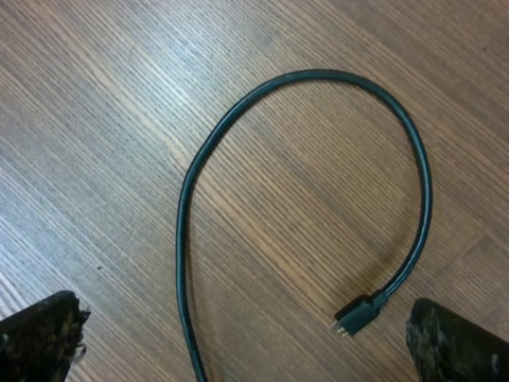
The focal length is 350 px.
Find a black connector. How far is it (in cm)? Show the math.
Location: (360, 312)
Opposite edges: (334, 331), (384, 294)
Size in the image = √((384 - 334)² + (331 - 294)²) = 62 px
Real size ≈ 3.5 cm
Depth = focal length · real size / size in the image = 350 · 3.5 / 62 = 19.8 cm
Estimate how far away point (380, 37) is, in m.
0.199
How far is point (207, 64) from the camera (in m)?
0.205
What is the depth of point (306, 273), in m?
0.198
